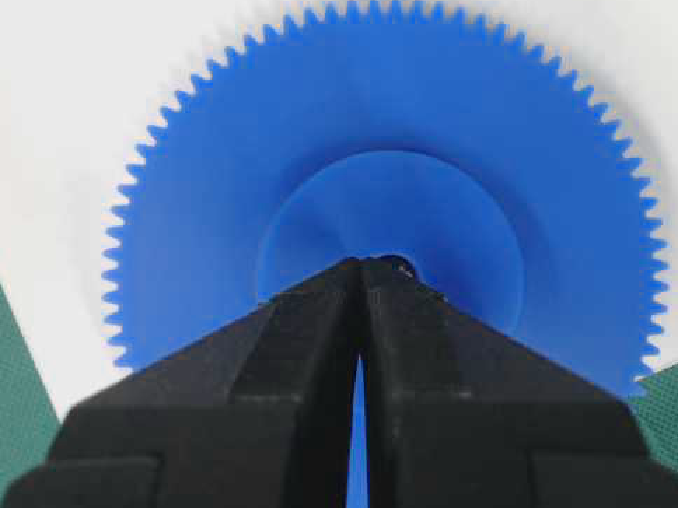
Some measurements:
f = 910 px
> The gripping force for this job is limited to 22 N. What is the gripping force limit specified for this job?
22 N
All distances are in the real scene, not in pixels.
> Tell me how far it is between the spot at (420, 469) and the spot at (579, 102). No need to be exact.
about 13 centimeters
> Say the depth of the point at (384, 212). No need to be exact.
about 19 centimeters
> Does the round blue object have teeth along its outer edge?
Yes, the round blue object has teeth along its outer edge.
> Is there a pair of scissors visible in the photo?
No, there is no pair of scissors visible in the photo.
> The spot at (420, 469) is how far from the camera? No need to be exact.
about 7 centimeters
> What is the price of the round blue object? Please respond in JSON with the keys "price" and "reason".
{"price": null, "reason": "The price cannot be determined from the photo."}
